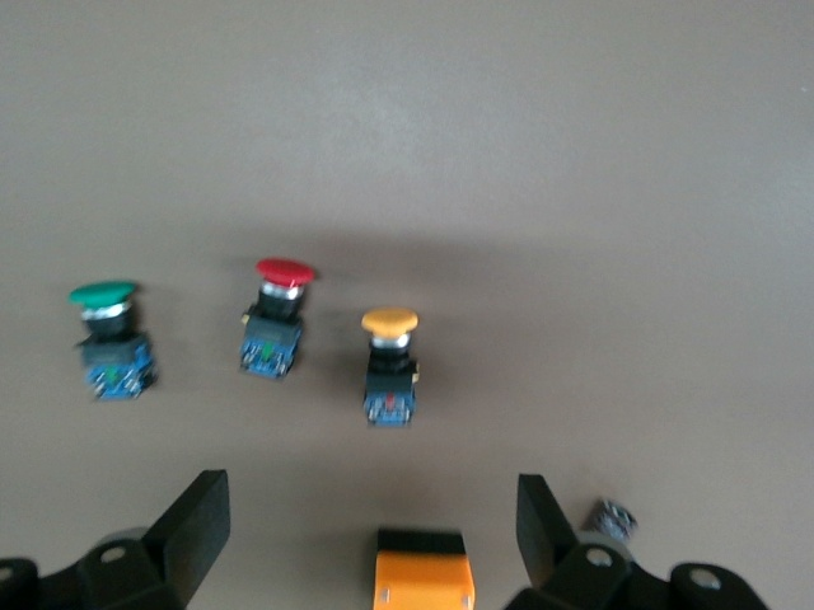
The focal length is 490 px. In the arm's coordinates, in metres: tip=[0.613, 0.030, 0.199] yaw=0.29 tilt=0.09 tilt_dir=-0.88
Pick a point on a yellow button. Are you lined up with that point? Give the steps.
Yellow button: at (388, 323)
Going straight down, the gripper lands at: (382, 342)
Gap right in the picture ~ 0.004 m
Gap up in the picture ~ 0.014 m
Picture right, in the arm's axes = (cos(yaw), sin(yaw)) = (cos(0.29), sin(0.29)) = (0.958, 0.286)
Picture up, in the arm's axes = (-sin(yaw), cos(yaw)) = (-0.286, 0.958)
Move = gap right * picture right + gap up * picture up = 0.004 * (0.958, 0.286) + 0.014 * (-0.286, 0.958) = (0.000, 0.015) m
Target = tip + move = (0.613, 0.030) + (0.000, 0.015) = (0.613, 0.045) m
Length of the move = sqrt(0.000**2 + 0.015**2) = 0.015 m
Lined up (within 0.02 m)? 0.015 < 0.02, so yes
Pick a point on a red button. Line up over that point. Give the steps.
Red button: at (289, 273)
Going straight down, the gripper lands at: (382, 342)
Gap right in the picture ~ -0.059 m
Gap up in the picture ~ 0.049 m
Picture right, in the arm's axes = (cos(yaw), sin(yaw)) = (cos(0.29), sin(0.29)) = (0.958, 0.286)
Picture up, in the arm's axes = (-sin(yaw), cos(yaw)) = (-0.286, 0.958)
Move = gap right * picture right + gap up * picture up = -0.059 * (0.958, 0.286) + 0.049 * (-0.286, 0.958) = (-0.071, 0.030) m
Target = tip + move = (0.613, 0.030) + (-0.071, 0.030) = (0.542, 0.060) m
Length of the move = sqrt((-0.071)**2 + 0.030**2) = 0.077 m
Lined up before moving (within 0.02 m)? 0.077 >= 0.02, so no
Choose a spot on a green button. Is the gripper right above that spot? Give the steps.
Green button: at (99, 295)
Going straight down, the gripper lands at: (382, 342)
Gap right in the picture ~ -0.185 m
Gap up in the picture ~ 0.037 m
Picture right, in the arm's axes = (cos(yaw), sin(yaw)) = (cos(0.29), sin(0.29)) = (0.958, 0.286)
Picture up, in the arm's axes = (-sin(yaw), cos(yaw)) = (-0.286, 0.958)
Move = gap right * picture right + gap up * picture up = -0.185 * (0.958, 0.286) + 0.037 * (-0.286, 0.958) = (-0.188, -0.017) m
Target = tip + move = (0.613, 0.030) + (-0.188, -0.017) = (0.425, 0.013) m
Length of the move = sqrt((-0.188)**2 + (-0.017)**2) = 0.189 m
Lined up (within 0.02 m)? 0.189 >= 0.02, so no
